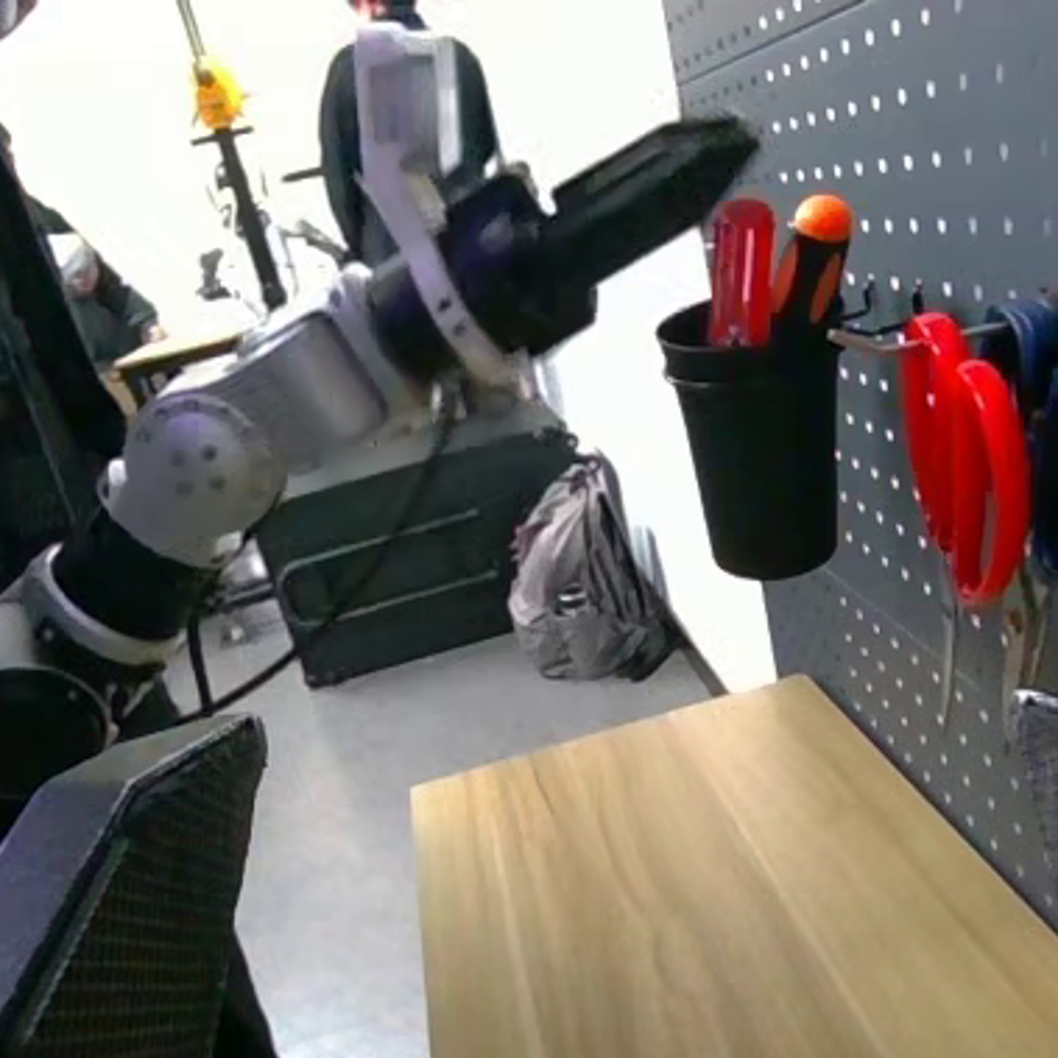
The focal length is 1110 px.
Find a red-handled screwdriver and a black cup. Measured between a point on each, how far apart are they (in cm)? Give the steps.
Red-handled screwdriver: at (738, 266), depth ≈ 41.8 cm
Black cup: at (757, 431), depth ≈ 45.0 cm
Offset in the image plane ≈ 5.8 cm
Depth offset = 45.0 − 41.8 = 3.2 cm
Straight-line distance = √(offset in the image plane² + depth offset²) = √(5.8² + 3.2²) = 6.6 cm
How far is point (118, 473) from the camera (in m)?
0.44
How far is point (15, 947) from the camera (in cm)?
6.4
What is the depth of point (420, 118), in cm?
37.8
